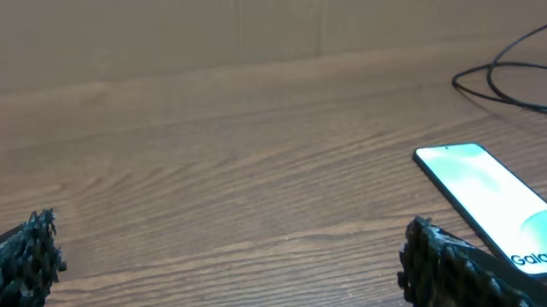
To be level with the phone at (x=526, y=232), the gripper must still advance 15 centimetres.
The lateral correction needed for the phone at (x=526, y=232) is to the right.
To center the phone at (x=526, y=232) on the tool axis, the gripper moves 24 centimetres right and 15 centimetres down.
